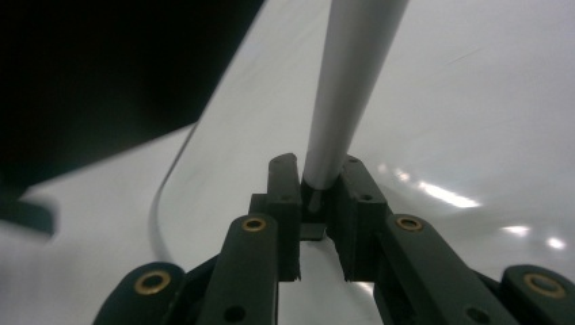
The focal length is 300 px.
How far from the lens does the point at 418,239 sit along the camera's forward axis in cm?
6.4

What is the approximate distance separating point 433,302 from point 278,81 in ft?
0.487

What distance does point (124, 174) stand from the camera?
366 mm

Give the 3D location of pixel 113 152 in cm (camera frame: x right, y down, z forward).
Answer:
(-23.1, -1.3, 39.1)

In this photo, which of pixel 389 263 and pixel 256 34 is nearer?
pixel 389 263

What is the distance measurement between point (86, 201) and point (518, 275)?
1.261ft

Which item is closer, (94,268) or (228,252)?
(228,252)

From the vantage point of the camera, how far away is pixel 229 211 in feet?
0.538

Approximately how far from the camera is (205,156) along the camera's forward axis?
0.200 m

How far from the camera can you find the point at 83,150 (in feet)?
1.238

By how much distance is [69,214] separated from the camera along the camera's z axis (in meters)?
0.312

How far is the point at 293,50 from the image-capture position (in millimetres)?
176

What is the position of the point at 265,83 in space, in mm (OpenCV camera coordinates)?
(-14, -49, 184)

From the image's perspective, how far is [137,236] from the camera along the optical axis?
267 mm

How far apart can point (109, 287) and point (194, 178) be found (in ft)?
0.379

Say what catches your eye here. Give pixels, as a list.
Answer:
- slim grey-barrelled marker pen [342, 95]

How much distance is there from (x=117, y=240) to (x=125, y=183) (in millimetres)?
100

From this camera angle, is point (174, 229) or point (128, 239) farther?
point (128, 239)
